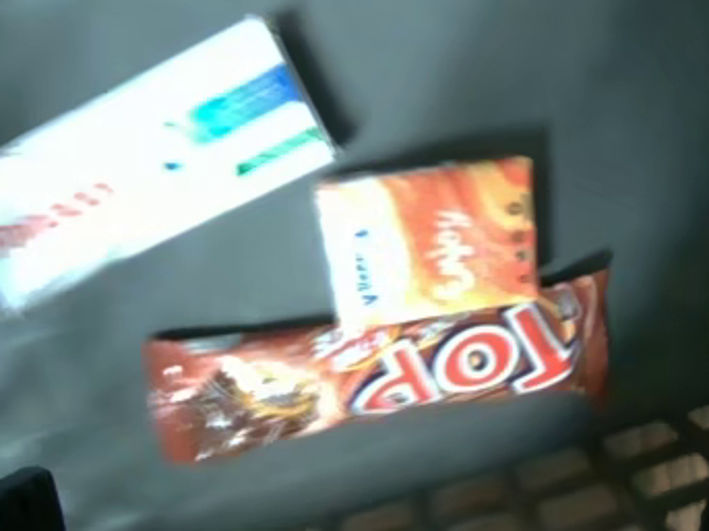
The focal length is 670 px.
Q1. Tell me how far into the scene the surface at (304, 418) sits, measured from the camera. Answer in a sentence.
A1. Along the camera's viewing axis, the surface at (304, 418) is 10.1 inches out.

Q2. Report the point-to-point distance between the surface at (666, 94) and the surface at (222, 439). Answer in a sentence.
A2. As the crow flies, the surface at (666, 94) to the surface at (222, 439) is 8.4 inches.

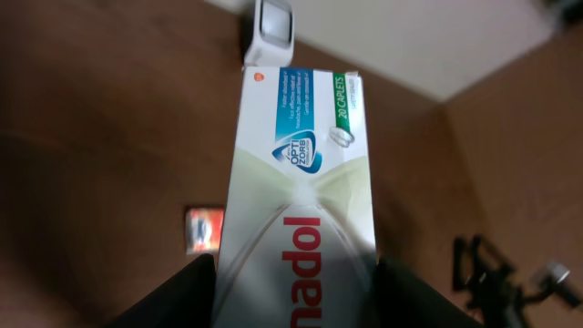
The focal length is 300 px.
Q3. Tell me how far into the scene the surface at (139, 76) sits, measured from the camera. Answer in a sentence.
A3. Along the camera's viewing axis, the surface at (139, 76) is 17.3 inches out.

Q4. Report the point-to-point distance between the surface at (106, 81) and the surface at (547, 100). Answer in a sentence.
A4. As the crow flies, the surface at (106, 81) to the surface at (547, 100) is 44.0 inches.

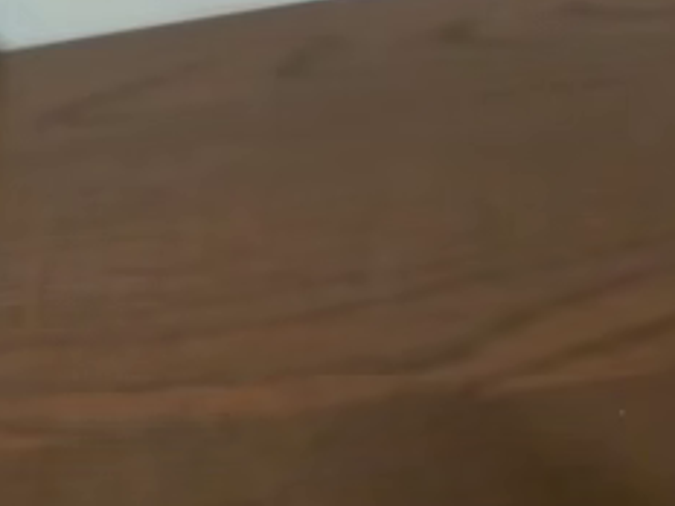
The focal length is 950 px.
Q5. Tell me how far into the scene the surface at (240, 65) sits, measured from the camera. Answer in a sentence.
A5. Along the camera's viewing axis, the surface at (240, 65) is 20.8 inches out.

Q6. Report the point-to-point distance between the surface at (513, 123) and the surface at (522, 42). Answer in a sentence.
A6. As the crow flies, the surface at (513, 123) to the surface at (522, 42) is 3.3 inches.

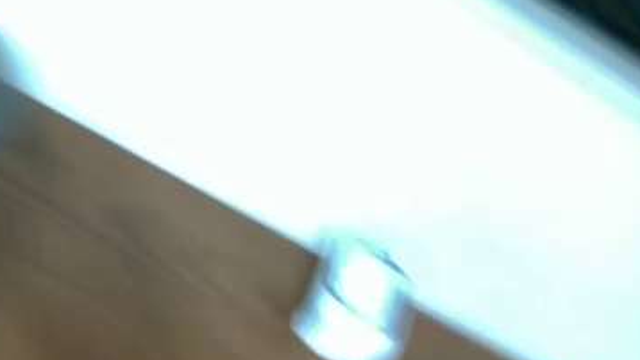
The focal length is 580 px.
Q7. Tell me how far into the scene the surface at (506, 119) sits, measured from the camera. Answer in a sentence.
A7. Along the camera's viewing axis, the surface at (506, 119) is 23.6 inches out.

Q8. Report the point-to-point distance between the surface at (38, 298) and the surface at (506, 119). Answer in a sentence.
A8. As the crow flies, the surface at (38, 298) to the surface at (506, 119) is 19.1 inches.

